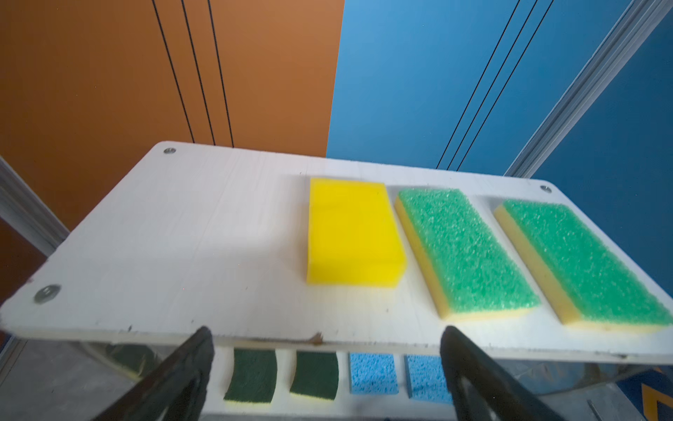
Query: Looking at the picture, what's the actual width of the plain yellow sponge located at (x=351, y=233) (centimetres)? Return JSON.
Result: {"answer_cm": 6.9}
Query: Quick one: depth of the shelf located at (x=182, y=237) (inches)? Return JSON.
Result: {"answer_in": 7.5}
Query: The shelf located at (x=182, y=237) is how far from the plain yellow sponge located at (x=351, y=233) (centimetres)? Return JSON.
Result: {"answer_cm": 13.6}
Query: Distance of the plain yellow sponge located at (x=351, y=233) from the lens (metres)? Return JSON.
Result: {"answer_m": 0.176}
